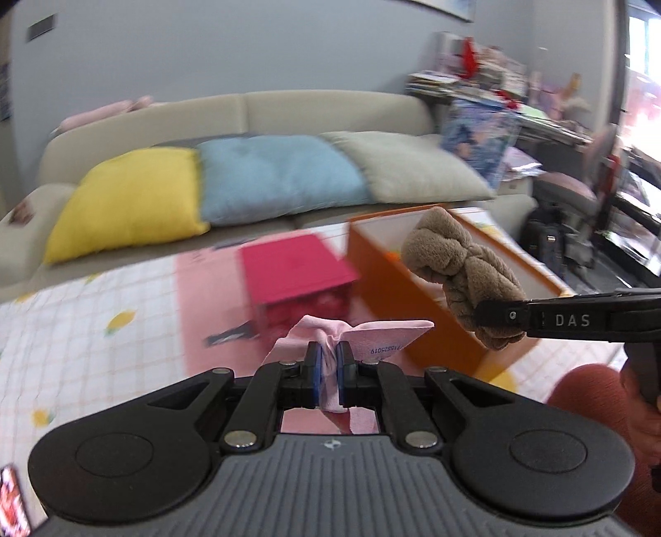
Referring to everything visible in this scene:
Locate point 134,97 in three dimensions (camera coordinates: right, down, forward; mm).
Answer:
(-922, -833, 1031)

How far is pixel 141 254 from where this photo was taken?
1.925 ft

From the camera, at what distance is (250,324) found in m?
0.446

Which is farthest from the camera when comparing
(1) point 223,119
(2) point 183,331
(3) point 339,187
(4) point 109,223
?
(1) point 223,119

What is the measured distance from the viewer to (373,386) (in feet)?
0.315

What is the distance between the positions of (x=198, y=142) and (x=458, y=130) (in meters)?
0.977

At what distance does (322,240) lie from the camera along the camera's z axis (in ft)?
1.372

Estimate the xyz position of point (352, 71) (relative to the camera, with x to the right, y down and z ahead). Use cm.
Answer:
(10.3, -108.9, 137.5)

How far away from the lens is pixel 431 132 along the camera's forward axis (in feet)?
4.996

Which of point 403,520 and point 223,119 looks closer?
point 403,520

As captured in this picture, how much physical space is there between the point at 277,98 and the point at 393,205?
83.3cm

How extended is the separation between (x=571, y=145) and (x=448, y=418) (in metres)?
2.177

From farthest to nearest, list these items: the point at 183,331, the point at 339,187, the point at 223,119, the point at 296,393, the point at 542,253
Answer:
the point at 223,119 → the point at 542,253 → the point at 339,187 → the point at 183,331 → the point at 296,393

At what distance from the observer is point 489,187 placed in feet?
2.907

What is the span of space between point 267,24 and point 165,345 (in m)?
1.472

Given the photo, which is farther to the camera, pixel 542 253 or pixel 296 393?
pixel 542 253

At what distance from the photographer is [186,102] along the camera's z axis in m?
1.063

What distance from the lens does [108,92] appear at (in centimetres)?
94.9

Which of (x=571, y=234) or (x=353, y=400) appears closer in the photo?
(x=353, y=400)

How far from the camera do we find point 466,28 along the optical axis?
4.531ft

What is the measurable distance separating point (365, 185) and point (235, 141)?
41.8cm

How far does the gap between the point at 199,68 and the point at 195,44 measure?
0.132 meters

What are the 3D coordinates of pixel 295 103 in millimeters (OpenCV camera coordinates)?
(-167, -778, 1224)
